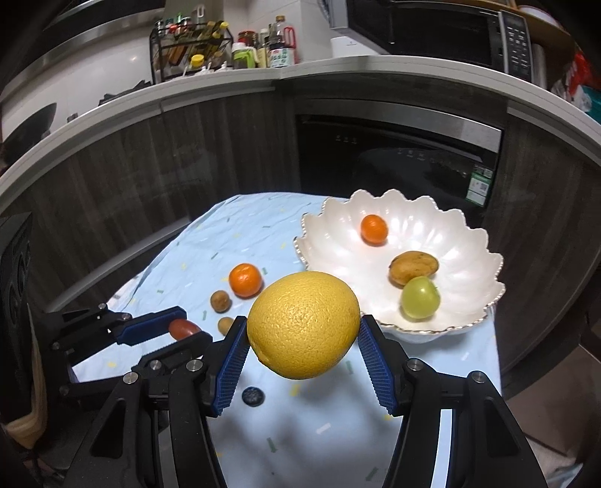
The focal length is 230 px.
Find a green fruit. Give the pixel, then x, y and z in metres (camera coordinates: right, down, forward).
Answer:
[419,298], at (0.124, 0.042, 0.224)

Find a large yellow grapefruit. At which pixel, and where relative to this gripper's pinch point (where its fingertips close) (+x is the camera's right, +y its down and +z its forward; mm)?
(303, 325), offset (-1, -9, -36)

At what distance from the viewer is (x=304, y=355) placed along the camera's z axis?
0.297 ft

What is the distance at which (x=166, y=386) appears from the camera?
6.6 cm

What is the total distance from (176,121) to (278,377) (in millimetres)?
598

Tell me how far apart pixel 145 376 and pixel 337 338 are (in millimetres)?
103

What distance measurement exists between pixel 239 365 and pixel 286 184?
2.576ft

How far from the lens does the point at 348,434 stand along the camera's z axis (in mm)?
162

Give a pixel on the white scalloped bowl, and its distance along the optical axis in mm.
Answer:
[465,315], 213 mm

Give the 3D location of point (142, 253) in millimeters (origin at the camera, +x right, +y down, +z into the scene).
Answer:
(-455, -14, 540)

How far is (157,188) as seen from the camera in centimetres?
49.7

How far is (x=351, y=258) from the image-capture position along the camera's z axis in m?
0.339

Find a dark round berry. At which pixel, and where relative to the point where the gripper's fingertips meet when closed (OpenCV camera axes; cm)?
(252, 396), offset (-5.0, 9.4, 5.9)

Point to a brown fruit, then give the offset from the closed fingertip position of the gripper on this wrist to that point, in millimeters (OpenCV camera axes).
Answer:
(412, 267), offset (135, -25, 136)

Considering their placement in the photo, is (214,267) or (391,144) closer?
(214,267)

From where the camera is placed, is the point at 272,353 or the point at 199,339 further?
the point at 199,339

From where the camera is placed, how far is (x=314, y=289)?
10.4cm

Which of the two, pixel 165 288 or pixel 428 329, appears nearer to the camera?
pixel 428 329

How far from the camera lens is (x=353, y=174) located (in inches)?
23.98

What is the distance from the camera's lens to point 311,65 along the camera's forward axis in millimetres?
452

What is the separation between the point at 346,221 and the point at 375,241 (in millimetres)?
58

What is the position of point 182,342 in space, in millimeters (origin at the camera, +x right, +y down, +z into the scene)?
(-75, 52, 122)
